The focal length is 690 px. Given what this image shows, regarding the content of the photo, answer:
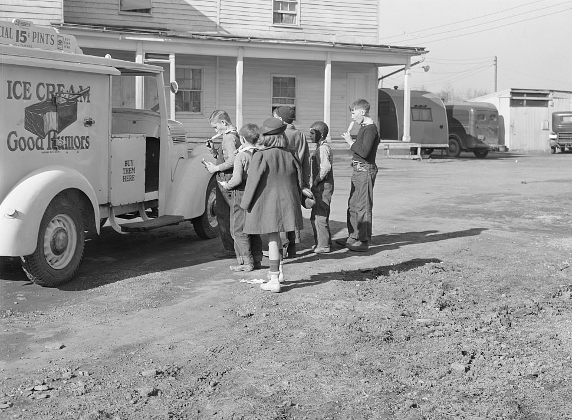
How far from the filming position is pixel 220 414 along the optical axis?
3.99m

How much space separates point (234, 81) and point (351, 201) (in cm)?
1700

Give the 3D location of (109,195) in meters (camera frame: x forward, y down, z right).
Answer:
(7.89, -0.17, -2.02)

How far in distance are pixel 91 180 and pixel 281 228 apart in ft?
7.56

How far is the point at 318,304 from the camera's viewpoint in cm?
639

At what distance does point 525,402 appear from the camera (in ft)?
14.1

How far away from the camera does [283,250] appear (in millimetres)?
8586

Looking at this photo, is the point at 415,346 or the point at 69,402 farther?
the point at 415,346

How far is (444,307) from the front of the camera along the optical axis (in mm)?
6457

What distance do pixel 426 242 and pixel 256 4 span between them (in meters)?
17.7

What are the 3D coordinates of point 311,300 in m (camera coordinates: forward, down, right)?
(6.51, 0.86, 0.24)

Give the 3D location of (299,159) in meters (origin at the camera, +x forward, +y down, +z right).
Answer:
(7.86, -0.58, 0.15)

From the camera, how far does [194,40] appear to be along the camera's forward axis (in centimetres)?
2252

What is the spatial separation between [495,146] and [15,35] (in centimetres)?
2882

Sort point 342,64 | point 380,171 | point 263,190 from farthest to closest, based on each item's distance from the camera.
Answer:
1. point 342,64
2. point 380,171
3. point 263,190

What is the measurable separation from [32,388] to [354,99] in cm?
2390

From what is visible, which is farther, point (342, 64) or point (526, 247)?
point (342, 64)

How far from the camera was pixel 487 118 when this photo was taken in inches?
1283

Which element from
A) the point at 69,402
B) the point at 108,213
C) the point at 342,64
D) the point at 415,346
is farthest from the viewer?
the point at 342,64

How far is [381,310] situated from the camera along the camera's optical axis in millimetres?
6305

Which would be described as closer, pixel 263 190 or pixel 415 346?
pixel 415 346

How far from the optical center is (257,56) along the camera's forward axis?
77.7 feet

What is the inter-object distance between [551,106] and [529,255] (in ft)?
117
